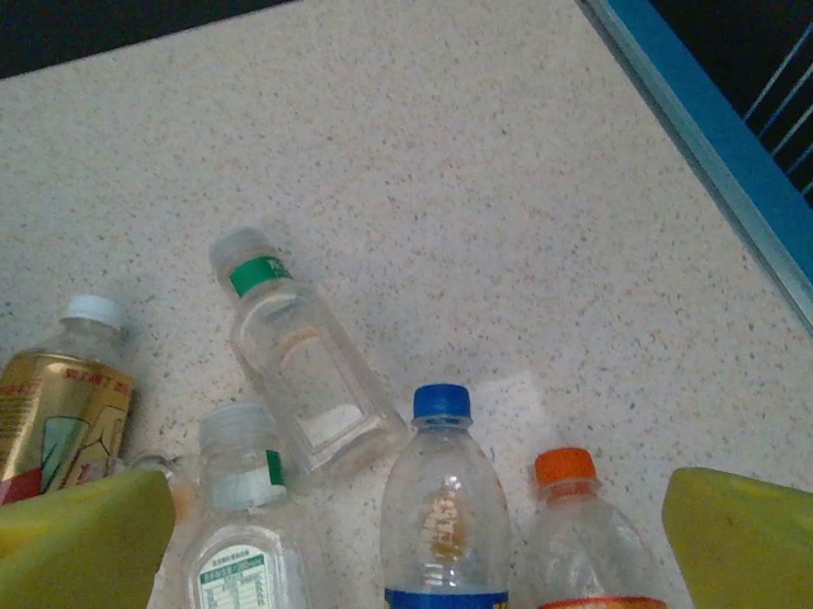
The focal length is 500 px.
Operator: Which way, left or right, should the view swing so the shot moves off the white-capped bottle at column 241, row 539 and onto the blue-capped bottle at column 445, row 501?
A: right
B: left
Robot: A
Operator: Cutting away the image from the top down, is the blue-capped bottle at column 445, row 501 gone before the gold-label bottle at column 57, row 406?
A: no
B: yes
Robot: A
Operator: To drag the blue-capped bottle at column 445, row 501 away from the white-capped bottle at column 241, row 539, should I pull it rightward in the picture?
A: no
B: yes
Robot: B
